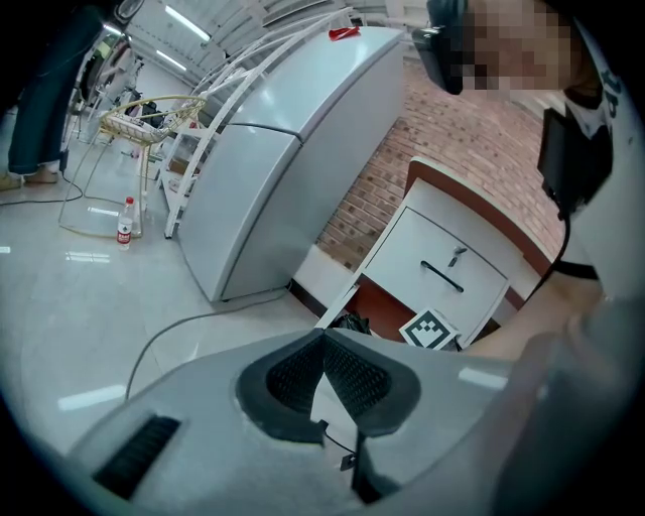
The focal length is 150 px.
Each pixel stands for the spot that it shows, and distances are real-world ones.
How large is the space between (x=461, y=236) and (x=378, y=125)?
0.764 meters

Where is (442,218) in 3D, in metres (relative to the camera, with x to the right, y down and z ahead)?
(0.269, -0.081, 0.282)

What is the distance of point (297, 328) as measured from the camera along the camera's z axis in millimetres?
735

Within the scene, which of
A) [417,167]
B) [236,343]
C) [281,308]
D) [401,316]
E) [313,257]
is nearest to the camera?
[417,167]

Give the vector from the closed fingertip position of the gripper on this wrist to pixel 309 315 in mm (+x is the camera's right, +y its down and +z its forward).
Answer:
(-80, 324, 786)

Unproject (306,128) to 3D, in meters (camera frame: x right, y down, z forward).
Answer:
(-0.043, -0.372, 0.373)

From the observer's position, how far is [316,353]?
0.306ft

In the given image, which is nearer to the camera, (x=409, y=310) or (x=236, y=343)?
(x=409, y=310)

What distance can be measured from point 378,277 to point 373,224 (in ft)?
2.004

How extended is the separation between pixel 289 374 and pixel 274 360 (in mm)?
15

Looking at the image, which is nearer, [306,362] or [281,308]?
[306,362]

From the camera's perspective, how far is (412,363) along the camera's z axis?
5.7 cm

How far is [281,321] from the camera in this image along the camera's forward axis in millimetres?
704

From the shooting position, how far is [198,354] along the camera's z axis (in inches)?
13.18

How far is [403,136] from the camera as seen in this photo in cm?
79.8

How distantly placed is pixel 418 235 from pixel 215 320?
0.697 meters

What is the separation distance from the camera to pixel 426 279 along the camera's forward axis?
291 millimetres

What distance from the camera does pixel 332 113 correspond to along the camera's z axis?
0.400m

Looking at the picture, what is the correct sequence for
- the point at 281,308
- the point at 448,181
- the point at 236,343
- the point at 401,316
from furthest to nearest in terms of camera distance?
the point at 281,308
the point at 236,343
the point at 401,316
the point at 448,181

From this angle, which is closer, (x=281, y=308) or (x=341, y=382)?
(x=341, y=382)

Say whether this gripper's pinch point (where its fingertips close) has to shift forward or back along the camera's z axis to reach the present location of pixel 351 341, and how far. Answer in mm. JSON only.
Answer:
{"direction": "back", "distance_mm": 24}

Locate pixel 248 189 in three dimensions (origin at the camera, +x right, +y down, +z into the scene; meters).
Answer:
(-0.225, -0.199, 0.424)

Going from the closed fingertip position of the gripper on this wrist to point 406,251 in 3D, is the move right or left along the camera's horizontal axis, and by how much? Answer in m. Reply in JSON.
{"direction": "right", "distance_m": 0.180}

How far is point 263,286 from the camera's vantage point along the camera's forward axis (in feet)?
2.486

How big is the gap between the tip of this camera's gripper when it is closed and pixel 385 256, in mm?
265

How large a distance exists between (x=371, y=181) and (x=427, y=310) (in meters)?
0.879

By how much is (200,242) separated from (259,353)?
0.667m
